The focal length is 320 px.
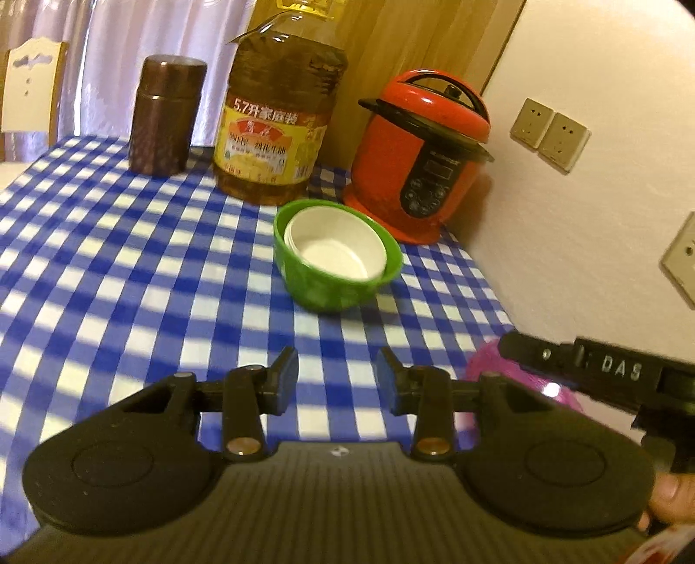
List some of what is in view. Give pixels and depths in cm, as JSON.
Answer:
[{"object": "large oil bottle", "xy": [278, 117], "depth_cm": 39.9}, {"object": "brown canister", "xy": [165, 117], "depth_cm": 41.2}, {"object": "green bowl", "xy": [335, 286], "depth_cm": 31.3}, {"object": "red pressure cooker", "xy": [421, 156], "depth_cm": 44.6}]

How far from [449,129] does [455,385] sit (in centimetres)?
45.0

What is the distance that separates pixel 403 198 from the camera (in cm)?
49.3

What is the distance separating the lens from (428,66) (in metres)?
0.55

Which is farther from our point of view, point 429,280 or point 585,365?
point 429,280

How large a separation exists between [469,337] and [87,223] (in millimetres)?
547

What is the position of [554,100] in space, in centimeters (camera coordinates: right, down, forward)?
(38.6, -31.2, 42.2)

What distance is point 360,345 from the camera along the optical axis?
1.152ft

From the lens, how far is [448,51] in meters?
0.53

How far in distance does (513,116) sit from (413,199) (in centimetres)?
30.6

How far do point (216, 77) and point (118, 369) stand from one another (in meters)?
1.33

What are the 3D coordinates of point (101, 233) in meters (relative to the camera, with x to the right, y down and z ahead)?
(-0.300, -0.051, 0.327)

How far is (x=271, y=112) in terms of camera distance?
0.39 meters

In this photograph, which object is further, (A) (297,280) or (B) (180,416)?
(A) (297,280)

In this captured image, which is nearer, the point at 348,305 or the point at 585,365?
the point at 585,365

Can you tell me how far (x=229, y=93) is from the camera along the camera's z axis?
0.40 m

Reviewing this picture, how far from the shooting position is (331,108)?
1.469 feet

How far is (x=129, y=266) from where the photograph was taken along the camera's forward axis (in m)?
0.31
